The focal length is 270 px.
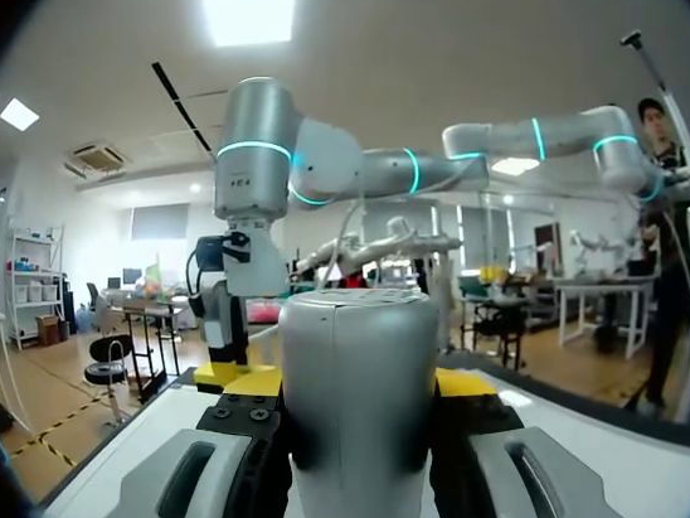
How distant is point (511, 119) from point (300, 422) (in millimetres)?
3370

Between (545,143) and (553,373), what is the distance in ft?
7.61

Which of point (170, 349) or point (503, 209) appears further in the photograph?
point (503, 209)

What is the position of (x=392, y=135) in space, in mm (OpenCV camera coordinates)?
(566, -1534, 3025)

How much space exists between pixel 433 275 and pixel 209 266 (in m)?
2.08

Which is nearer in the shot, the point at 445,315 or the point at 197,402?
the point at 197,402

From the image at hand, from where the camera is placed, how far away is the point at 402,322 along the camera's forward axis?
71 mm

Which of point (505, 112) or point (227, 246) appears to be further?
point (505, 112)

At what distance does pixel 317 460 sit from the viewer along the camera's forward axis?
0.228 feet

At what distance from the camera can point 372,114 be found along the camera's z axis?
101.56 inches

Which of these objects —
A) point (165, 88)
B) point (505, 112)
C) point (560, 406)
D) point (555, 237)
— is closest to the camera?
point (560, 406)

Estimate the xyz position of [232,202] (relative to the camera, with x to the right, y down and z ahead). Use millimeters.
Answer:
(-127, -63, 277)

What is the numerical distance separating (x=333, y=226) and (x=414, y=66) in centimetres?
314.1

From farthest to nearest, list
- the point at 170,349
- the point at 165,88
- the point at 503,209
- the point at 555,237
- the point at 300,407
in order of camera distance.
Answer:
the point at 503,209, the point at 555,237, the point at 170,349, the point at 165,88, the point at 300,407

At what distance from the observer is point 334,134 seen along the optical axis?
13.90 inches

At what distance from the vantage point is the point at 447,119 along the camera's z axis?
100.96 inches

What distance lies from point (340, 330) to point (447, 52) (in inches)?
92.85

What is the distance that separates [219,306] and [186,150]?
367.5 cm

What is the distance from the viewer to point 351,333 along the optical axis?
0.07 m

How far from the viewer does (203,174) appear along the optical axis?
11.632 feet

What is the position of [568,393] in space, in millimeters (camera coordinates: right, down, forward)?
(336, 211, 260)

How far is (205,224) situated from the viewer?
163.58 inches

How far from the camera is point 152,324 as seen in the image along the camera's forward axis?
3.58m
